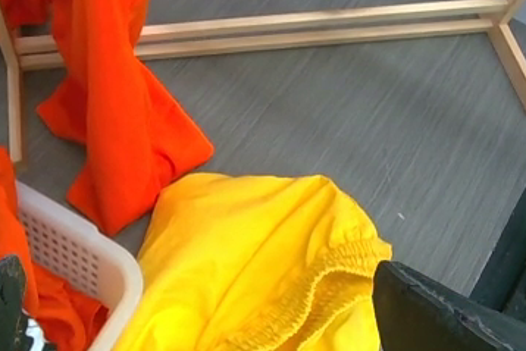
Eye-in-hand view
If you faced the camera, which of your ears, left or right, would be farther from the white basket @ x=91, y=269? left
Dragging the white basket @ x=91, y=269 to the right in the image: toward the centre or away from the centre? toward the centre
